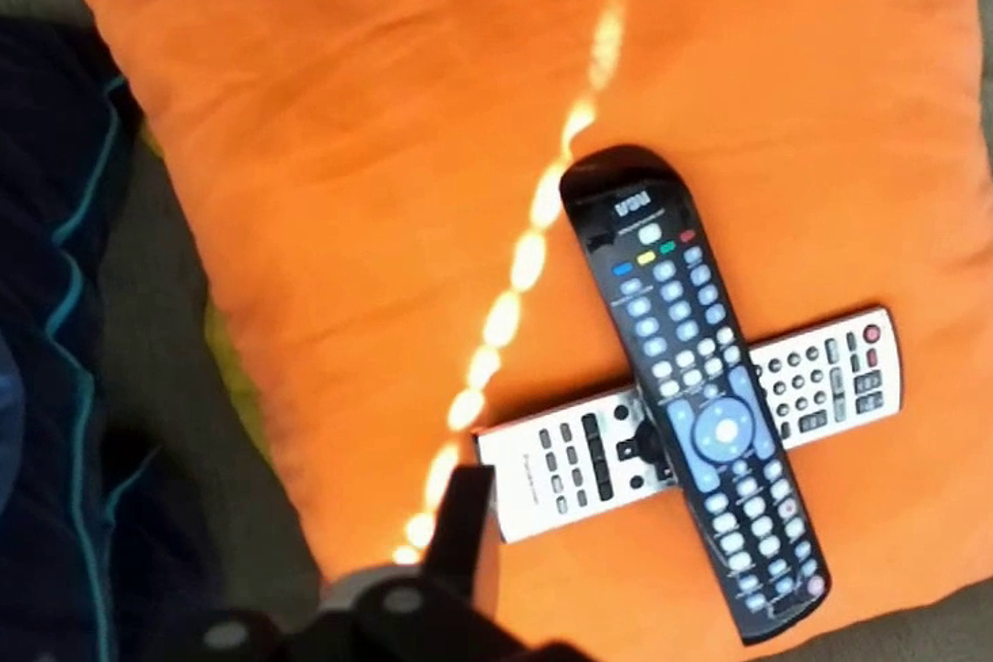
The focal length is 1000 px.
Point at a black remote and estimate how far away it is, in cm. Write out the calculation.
Location: (621, 189)
Opposite edges: (607, 149), (794, 622)
Span in the image = sqrt((794 - 607)^2 + (622 - 149)^2) = 509 px
Actual span ≈ 19.9 cm
Distance from the camera = focal length * actual span / span in the image = 1000 * 19.9 / 509 = 39.1 cm
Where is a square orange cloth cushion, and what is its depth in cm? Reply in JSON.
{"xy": [712, 16], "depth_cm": 38.2}
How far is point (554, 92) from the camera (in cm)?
38.2
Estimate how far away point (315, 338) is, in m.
0.41
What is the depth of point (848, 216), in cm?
41.3
